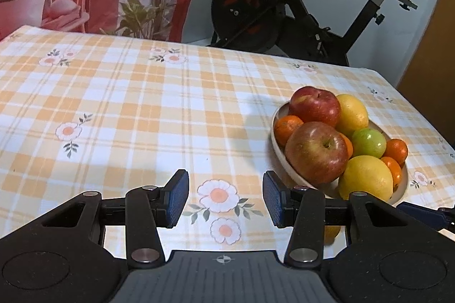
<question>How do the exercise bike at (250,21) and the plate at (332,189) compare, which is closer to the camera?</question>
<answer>The closer one is the plate.</answer>
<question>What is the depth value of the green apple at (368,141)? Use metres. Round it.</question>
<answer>Somewhere near 0.29 metres.</answer>
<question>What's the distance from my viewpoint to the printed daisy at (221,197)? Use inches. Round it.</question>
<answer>Somewhere near 10 inches.</answer>
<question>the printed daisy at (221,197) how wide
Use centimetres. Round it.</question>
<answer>The printed daisy at (221,197): about 3 centimetres.</answer>
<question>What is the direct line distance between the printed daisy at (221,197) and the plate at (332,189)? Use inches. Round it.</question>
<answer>They're about 5 inches apart.</answer>
